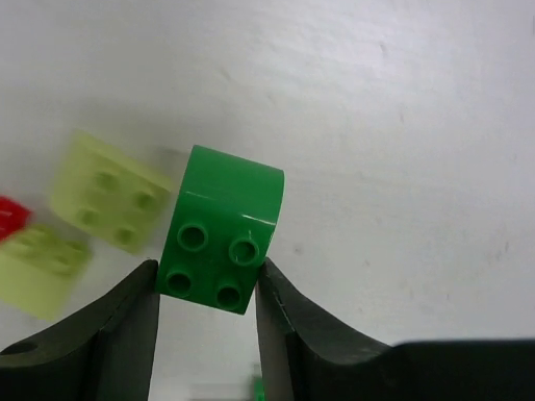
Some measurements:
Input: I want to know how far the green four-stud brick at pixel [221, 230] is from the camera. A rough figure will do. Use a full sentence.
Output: Along the camera's viewing axis, the green four-stud brick at pixel [221, 230] is 124 mm out.
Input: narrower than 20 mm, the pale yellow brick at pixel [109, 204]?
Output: no
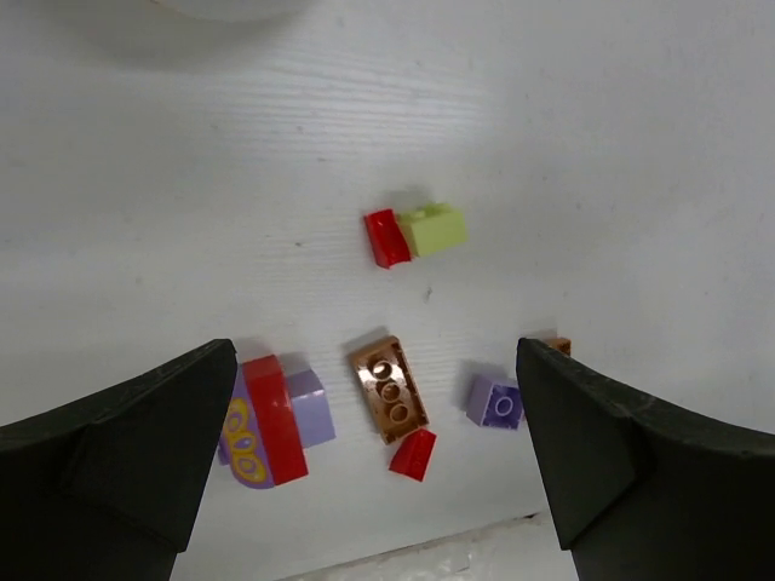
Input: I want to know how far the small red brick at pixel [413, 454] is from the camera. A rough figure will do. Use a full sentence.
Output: Along the camera's viewing axis, the small red brick at pixel [413, 454] is 306 mm out.
